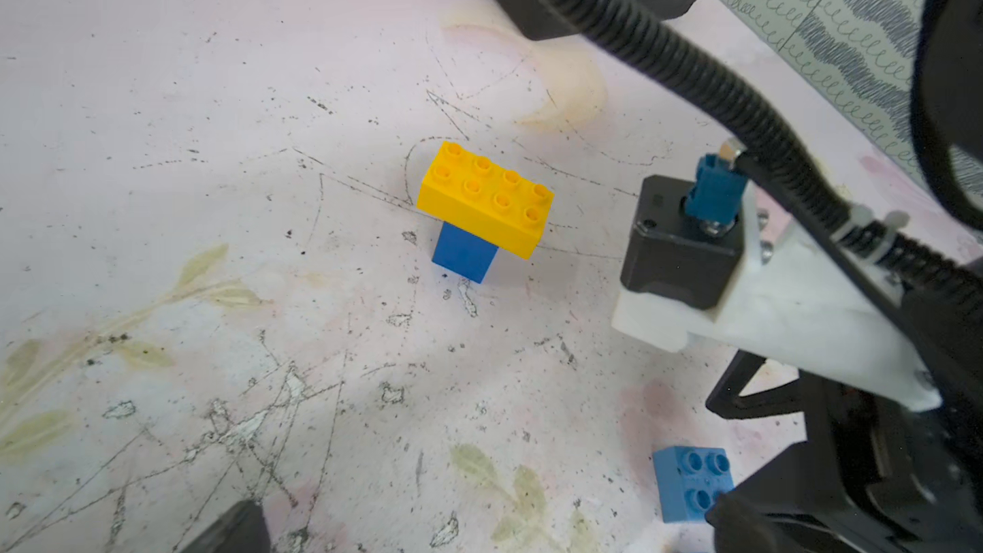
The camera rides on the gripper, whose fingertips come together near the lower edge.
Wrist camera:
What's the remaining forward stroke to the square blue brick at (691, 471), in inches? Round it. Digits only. 4
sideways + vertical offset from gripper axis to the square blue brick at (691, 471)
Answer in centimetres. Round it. 10 right; 10 down
